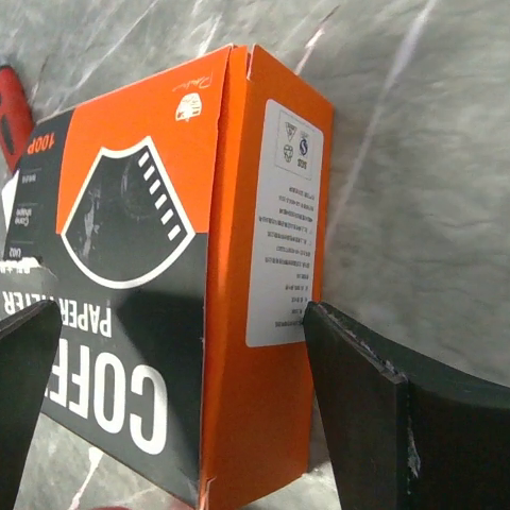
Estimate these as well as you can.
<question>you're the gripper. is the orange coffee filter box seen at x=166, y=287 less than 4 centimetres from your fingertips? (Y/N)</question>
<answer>Y</answer>
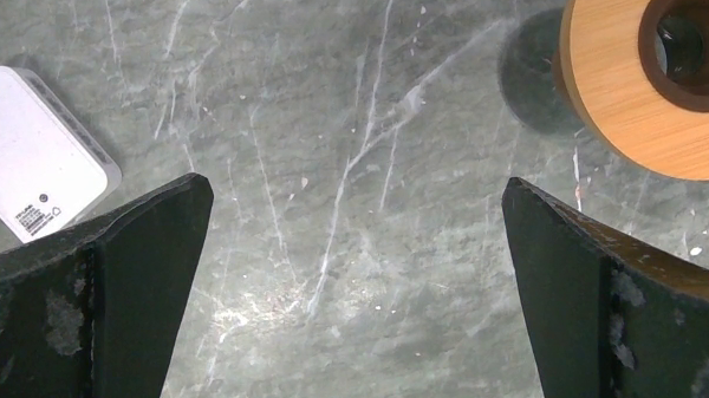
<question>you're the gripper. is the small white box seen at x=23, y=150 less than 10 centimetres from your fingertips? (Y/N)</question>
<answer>N</answer>
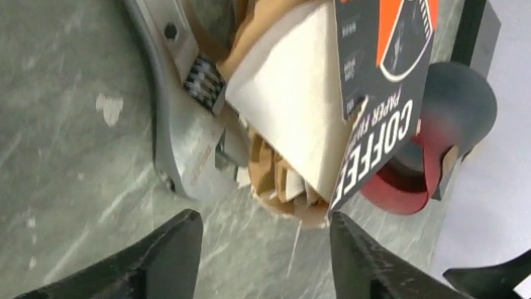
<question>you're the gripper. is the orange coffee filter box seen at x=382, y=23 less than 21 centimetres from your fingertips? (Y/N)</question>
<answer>Y</answer>
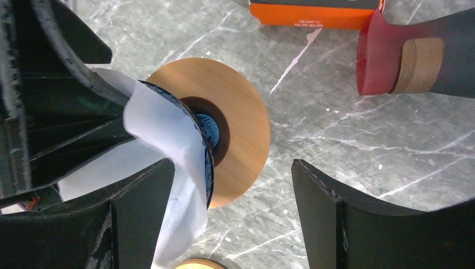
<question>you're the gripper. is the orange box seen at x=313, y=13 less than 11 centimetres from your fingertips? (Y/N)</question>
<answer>N</answer>
